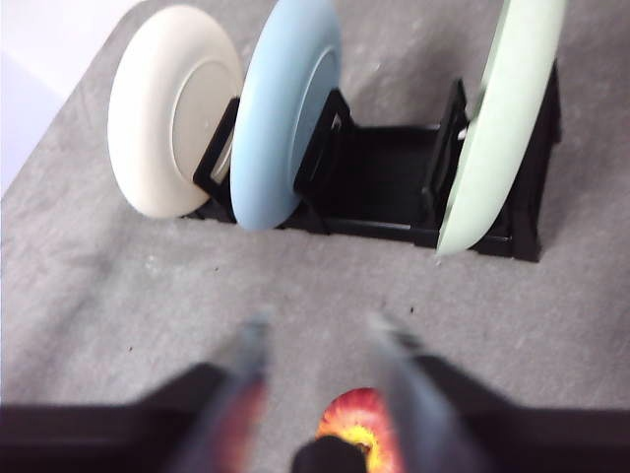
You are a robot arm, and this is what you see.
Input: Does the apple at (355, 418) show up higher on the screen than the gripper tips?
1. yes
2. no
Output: 2
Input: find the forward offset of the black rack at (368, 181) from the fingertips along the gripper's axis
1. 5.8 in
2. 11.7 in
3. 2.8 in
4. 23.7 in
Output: 2
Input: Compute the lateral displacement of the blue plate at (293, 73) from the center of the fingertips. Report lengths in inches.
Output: left by 0.7 in
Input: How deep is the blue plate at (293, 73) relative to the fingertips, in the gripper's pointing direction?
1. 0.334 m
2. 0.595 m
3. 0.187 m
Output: 3
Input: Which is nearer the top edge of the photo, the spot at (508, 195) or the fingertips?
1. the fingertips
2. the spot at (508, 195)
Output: 2
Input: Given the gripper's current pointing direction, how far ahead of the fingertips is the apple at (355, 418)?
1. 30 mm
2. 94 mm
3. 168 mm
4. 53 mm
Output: 2
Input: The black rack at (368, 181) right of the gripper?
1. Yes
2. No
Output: 1
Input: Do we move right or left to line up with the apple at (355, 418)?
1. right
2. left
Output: 1
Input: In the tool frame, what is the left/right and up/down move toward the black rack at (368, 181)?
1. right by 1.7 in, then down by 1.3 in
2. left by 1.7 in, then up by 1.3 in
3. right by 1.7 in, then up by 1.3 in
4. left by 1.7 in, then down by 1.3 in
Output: 1
